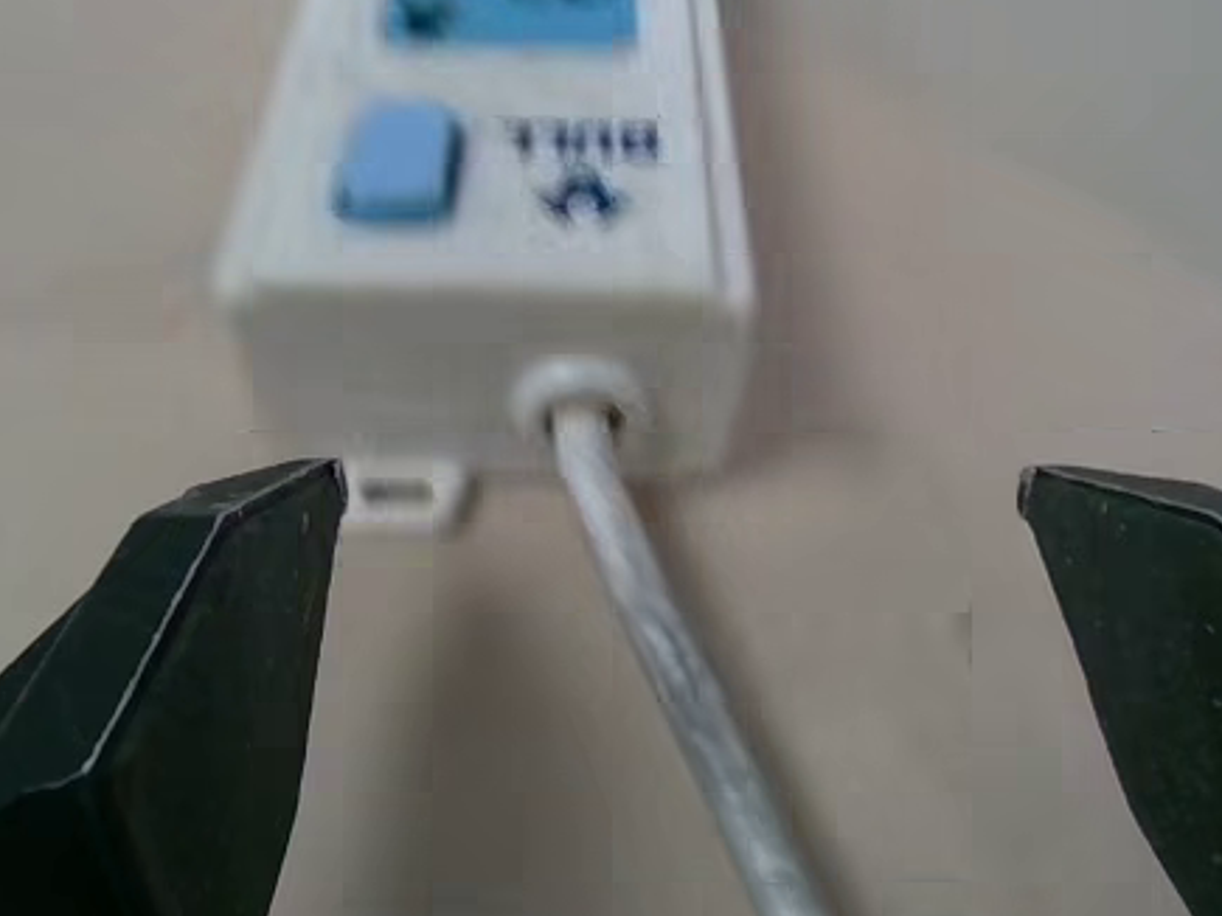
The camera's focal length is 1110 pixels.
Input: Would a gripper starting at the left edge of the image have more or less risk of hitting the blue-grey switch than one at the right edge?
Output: more
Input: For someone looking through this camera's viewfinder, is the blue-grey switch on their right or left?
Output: left
